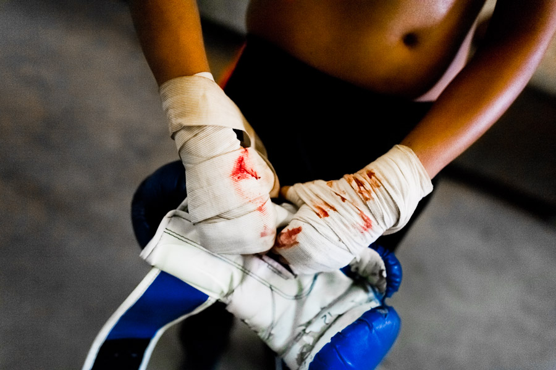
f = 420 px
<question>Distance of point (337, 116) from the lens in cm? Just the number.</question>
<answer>51</answer>
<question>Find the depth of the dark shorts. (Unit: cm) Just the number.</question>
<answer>52</answer>
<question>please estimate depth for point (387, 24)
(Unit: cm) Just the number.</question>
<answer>45</answer>
